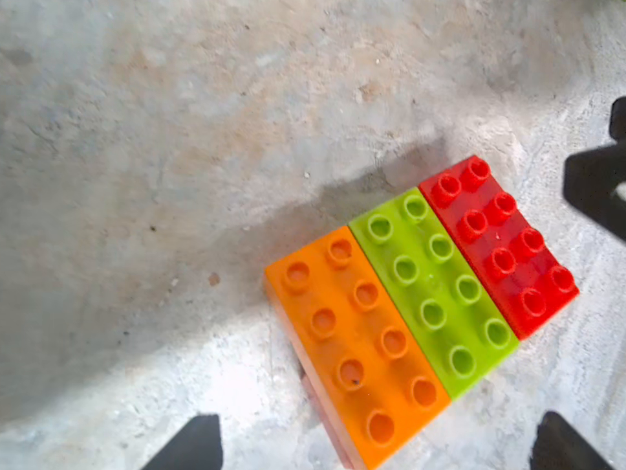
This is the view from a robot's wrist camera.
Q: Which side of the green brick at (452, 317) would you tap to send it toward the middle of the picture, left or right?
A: right
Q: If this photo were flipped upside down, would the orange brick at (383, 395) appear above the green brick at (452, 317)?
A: yes
